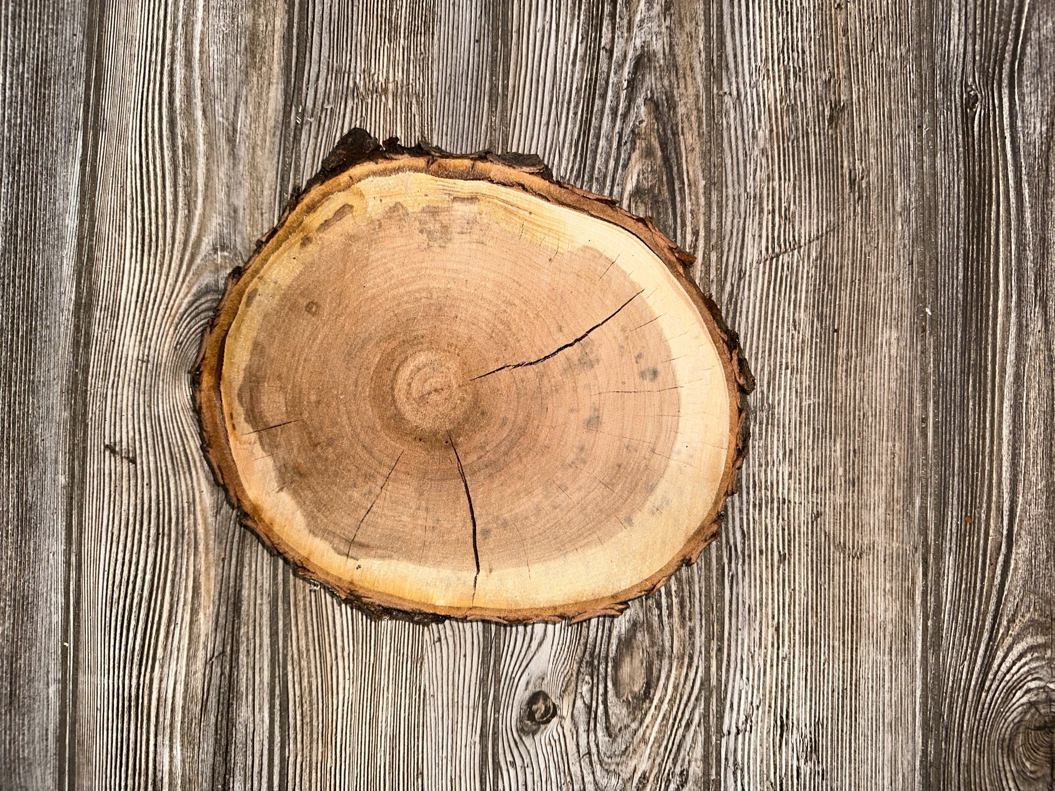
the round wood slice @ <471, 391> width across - 24.5 cm
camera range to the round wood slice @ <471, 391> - 34.0 cm
